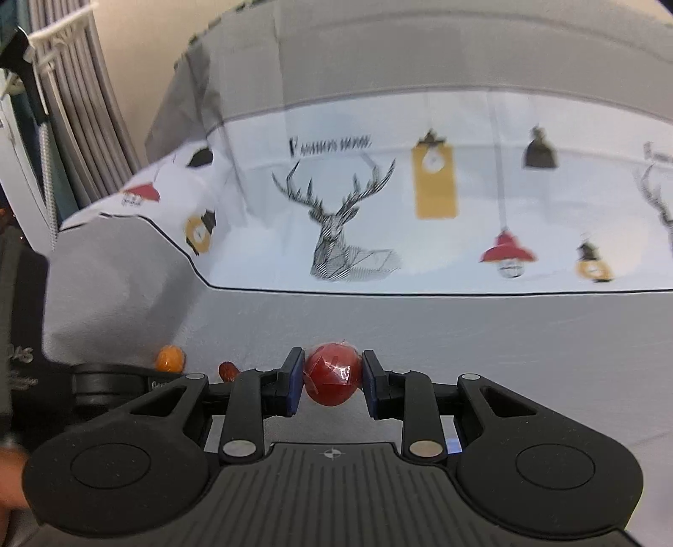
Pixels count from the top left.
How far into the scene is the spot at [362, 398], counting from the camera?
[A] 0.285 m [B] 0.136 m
A
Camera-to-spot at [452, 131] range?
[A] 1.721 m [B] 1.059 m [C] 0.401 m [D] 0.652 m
C
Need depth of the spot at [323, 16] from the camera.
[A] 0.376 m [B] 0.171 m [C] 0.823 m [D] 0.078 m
A
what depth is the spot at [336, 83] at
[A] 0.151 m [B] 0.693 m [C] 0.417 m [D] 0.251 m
C
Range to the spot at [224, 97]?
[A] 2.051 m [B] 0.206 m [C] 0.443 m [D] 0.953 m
C
